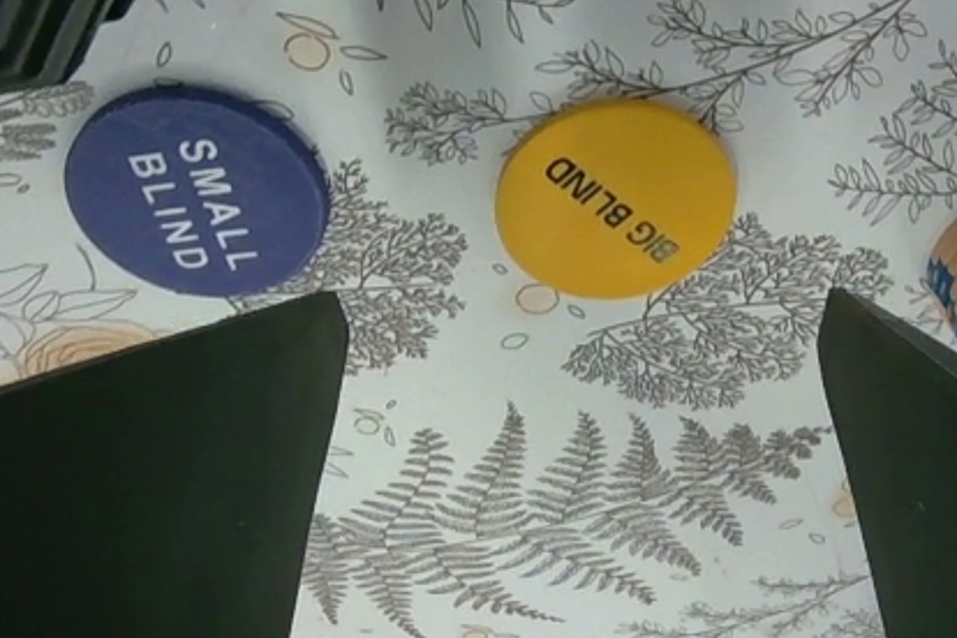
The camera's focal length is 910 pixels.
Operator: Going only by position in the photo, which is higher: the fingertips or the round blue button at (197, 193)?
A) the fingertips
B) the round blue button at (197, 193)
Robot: B)
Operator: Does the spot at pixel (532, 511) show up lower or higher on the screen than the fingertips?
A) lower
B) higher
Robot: A)
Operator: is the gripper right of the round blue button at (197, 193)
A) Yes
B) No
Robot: A)
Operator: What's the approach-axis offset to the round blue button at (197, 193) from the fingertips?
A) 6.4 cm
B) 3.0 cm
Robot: B)
